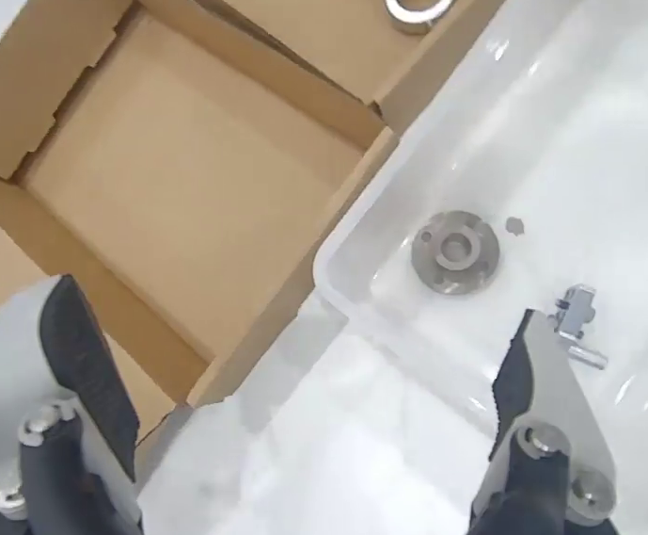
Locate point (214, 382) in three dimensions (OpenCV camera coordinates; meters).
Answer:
(-0.066, 0.070, 0.265)

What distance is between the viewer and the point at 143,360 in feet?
0.919

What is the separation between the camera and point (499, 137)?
12.62 inches

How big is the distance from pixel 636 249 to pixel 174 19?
0.368m

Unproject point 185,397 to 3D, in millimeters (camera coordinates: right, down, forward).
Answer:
(-87, 82, 274)

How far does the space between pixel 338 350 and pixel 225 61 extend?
24.2 centimetres

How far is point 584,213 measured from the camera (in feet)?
1.000

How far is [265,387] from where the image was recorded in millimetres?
320

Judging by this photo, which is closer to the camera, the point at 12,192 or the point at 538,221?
the point at 538,221

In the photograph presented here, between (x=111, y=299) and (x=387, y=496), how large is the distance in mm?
239

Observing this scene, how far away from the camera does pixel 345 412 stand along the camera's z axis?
30.9 cm

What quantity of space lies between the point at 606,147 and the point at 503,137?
0.063 meters

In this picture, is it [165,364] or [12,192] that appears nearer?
[165,364]

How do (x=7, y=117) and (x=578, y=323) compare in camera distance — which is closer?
(x=578, y=323)

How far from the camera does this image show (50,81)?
361 millimetres

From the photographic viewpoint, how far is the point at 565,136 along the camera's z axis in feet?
1.027

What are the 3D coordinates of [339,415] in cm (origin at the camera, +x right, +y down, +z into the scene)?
(1.1, 10.2, 30.9)

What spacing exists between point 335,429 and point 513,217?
185mm

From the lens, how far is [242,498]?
31.3 centimetres

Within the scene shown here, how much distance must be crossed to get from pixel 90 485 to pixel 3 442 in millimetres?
24

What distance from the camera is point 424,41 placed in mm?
262
